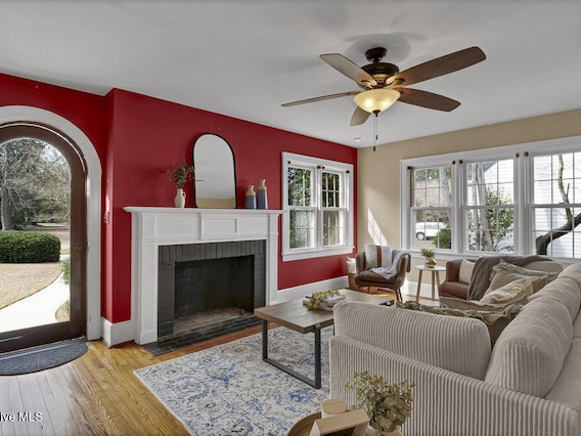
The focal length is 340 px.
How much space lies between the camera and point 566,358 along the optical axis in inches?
58.4

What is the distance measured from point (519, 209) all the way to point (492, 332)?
387 cm

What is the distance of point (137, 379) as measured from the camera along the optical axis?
2.73 meters

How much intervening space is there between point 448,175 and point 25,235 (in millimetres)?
5555

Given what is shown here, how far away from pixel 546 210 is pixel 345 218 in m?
2.88

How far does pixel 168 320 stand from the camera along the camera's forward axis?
369 cm

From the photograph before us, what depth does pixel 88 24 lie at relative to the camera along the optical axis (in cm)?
227

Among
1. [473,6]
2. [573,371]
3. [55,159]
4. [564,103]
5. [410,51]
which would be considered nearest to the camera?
[573,371]

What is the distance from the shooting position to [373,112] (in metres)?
2.75

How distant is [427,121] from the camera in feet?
15.5

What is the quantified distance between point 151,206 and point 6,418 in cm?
213

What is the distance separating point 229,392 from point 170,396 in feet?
1.40

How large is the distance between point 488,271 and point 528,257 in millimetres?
461

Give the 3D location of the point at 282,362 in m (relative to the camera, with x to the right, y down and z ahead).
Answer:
(-0.07, 1.29, 3.07)

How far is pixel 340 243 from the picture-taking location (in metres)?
6.26

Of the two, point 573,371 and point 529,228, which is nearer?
point 573,371

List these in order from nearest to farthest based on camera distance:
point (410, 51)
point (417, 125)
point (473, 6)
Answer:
1. point (473, 6)
2. point (410, 51)
3. point (417, 125)

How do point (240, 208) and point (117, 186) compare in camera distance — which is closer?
point (117, 186)

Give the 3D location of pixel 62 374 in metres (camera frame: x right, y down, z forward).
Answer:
(-1.86, 1.28, 2.75)

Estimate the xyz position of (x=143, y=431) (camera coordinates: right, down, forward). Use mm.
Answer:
(-897, 1302, 2068)

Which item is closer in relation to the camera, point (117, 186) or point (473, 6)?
point (473, 6)

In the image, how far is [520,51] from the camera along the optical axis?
9.20 feet

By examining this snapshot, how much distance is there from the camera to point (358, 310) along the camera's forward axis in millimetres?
1789
